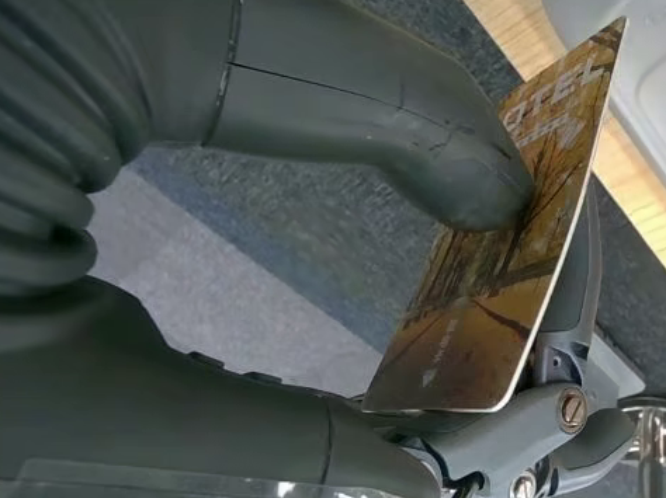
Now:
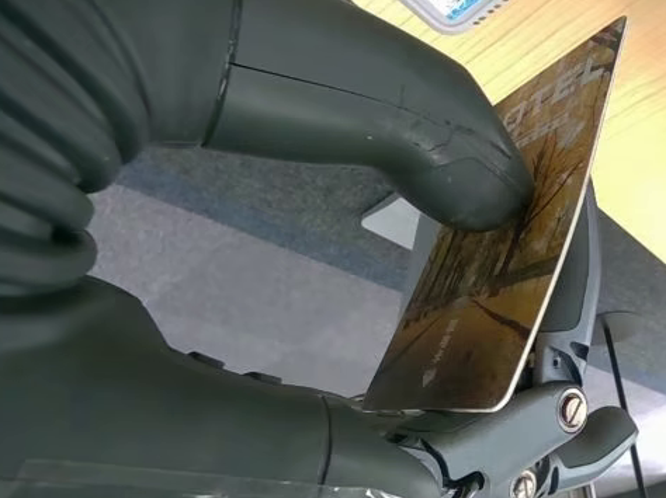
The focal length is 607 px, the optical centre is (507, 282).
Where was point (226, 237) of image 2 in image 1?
[352, 346]
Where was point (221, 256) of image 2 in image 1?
[342, 361]
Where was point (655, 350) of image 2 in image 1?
out of view
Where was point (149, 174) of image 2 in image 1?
[305, 274]
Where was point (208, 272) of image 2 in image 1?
[325, 374]
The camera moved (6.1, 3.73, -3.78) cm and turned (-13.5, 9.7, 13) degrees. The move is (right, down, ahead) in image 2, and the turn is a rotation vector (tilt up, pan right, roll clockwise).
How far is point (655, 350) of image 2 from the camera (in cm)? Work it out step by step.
Same point in image 1: out of view, so can't triangulate
Depth: about 270.7 cm
